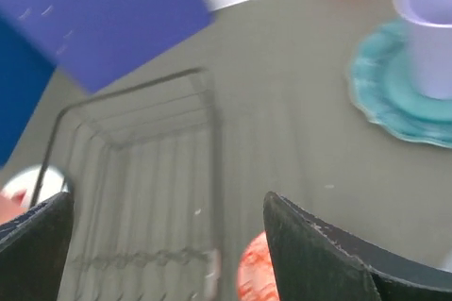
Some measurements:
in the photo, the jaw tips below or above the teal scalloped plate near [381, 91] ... below
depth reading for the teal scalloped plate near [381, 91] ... 45 cm
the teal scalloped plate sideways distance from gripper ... 25 cm to the right
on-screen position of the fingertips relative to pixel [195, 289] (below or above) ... above
